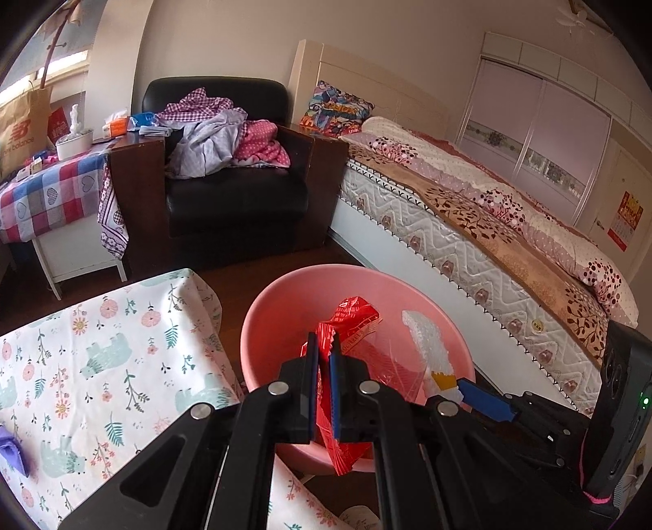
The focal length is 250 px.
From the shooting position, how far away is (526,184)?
6.375 ft

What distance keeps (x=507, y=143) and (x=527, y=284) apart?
2.557 m

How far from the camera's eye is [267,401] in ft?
0.229

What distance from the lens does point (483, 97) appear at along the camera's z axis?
194.8 cm

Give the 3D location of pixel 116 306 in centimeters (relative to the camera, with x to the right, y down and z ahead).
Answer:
(-22.4, 3.2, 20.1)

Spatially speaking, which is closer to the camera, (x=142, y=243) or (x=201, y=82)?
(x=142, y=243)

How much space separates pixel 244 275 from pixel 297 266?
23.7 cm

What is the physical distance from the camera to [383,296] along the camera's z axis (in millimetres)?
305

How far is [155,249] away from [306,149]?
0.688 m

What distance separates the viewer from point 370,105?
1288mm

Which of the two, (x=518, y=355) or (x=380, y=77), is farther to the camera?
(x=380, y=77)

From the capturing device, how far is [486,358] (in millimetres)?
712

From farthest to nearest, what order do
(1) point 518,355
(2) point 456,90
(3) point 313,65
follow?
(2) point 456,90, (3) point 313,65, (1) point 518,355

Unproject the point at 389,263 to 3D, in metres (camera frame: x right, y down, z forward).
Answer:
(0.267, -0.057, 1.003)

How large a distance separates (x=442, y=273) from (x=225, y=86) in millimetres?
1322

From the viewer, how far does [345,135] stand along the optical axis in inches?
48.07

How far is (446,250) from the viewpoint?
2.528 ft

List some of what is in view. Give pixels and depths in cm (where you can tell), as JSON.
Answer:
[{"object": "table", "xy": [102, 347]}, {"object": "armchair", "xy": [236, 204], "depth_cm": 82.6}, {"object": "bed", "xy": [489, 212], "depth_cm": 81.1}, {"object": "wrapper", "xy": [353, 326], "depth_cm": 14.2}]
